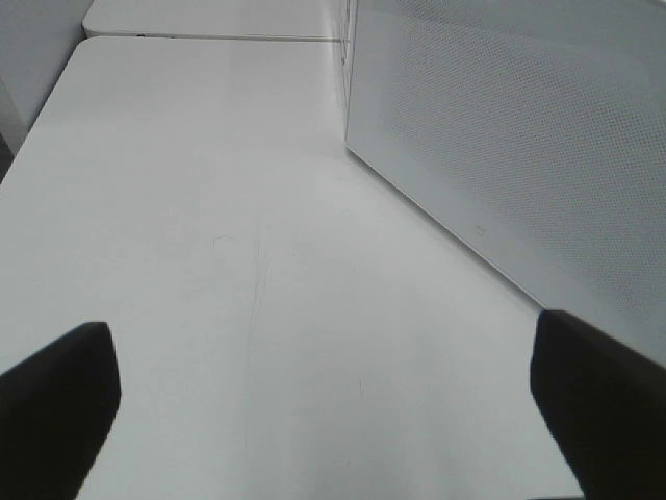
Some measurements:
What distance is there between the surface at (617,66) and the surface at (245,317), in centimeters?

31

Are the camera and the surface at (492,103) separated by more than 20 centimeters?

Yes.

whether the surface at (662,463) is farther from the viewer than the surface at (245,317)

No.

What is the Euclidean distance between the surface at (571,407) and the surface at (62,149), in centimeters?

56

Need depth of the surface at (322,72) from the camera. [centimeters]

65

Measure the straight-line distance from the surface at (322,72) to the surface at (662,463). [centimeters]

62

I want the one farther from the camera, the surface at (617,66) or the surface at (571,407).

surface at (617,66)

Quick one: depth of the surface at (62,149), in centimeters?

54

